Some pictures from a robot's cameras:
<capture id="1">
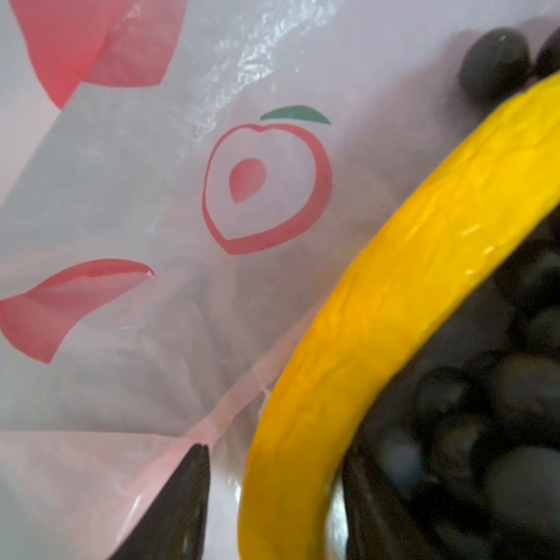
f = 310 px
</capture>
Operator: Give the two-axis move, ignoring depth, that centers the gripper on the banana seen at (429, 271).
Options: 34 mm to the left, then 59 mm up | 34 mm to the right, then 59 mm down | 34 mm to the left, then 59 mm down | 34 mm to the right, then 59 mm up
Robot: 34 mm to the right, then 59 mm up
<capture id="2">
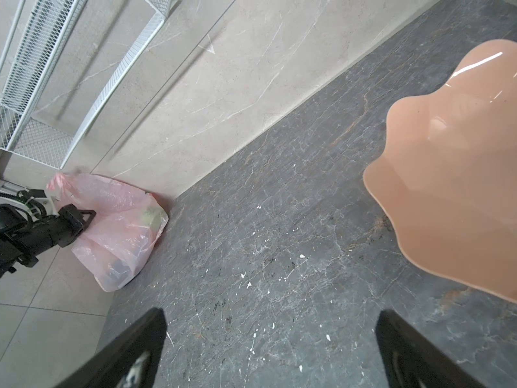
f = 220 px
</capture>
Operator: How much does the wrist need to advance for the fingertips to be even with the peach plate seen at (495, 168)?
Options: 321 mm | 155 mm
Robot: 155 mm
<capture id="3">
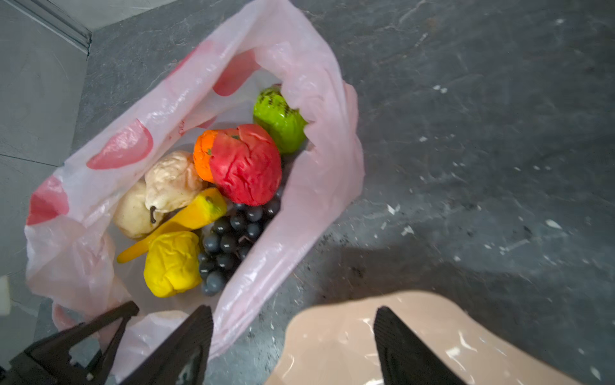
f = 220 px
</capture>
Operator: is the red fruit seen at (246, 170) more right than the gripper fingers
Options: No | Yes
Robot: No
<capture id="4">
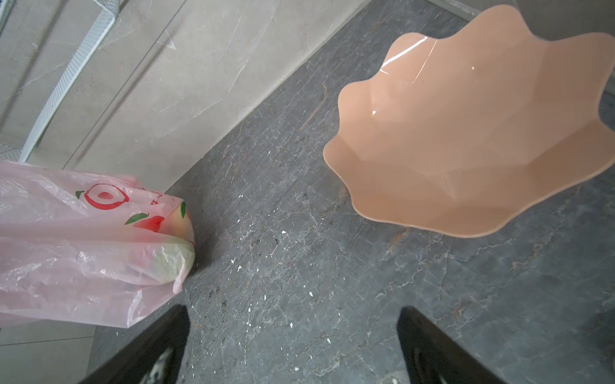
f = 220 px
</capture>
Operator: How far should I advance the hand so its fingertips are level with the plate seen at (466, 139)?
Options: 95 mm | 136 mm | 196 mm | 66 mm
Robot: 196 mm
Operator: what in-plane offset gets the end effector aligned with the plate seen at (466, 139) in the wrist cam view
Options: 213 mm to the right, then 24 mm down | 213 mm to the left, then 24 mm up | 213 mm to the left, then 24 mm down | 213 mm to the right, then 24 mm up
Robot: 213 mm to the right, then 24 mm up
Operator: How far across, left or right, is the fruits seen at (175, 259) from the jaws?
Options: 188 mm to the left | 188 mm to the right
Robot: 188 mm to the left
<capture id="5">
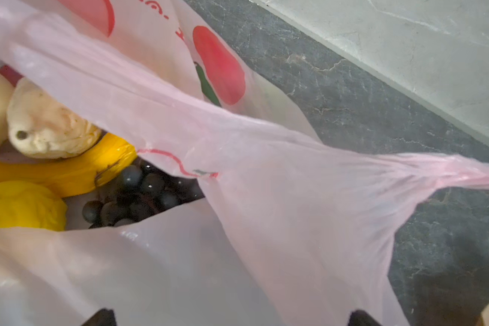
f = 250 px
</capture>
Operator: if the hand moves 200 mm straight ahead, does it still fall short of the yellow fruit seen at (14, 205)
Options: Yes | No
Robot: No
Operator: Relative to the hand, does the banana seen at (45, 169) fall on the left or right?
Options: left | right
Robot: left
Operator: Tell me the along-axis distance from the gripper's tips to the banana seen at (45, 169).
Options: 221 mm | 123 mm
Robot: 123 mm
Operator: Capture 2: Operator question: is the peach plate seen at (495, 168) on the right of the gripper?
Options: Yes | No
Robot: Yes
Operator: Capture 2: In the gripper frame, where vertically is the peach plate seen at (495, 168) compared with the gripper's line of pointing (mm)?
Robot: 6 mm up
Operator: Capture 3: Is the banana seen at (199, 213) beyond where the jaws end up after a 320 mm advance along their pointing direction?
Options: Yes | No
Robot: No
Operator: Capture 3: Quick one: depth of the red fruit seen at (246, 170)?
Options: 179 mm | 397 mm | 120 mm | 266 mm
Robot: 179 mm
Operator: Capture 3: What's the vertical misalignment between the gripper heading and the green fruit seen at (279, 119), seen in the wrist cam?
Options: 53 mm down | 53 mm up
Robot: 53 mm up
